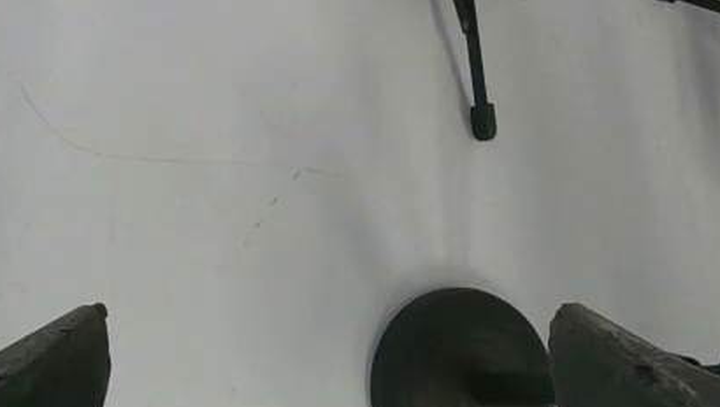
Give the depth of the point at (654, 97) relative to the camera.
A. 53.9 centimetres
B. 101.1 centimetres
A. 53.9 centimetres
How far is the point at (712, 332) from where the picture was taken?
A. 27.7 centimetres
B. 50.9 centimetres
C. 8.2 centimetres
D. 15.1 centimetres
B. 50.9 centimetres
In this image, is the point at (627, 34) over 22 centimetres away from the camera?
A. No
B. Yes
B. Yes
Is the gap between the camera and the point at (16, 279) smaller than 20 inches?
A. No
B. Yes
B. Yes
